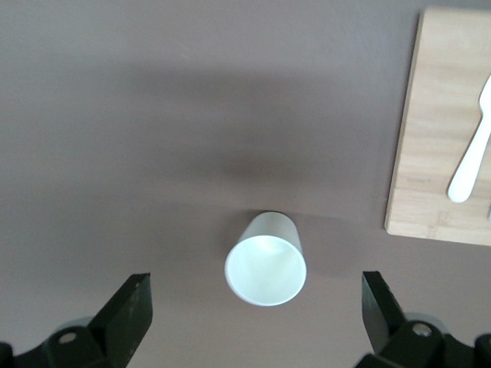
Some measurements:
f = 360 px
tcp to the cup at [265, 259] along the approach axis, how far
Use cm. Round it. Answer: 22
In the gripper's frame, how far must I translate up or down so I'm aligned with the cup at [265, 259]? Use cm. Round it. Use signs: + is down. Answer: 9
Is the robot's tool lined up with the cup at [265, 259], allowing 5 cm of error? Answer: nope
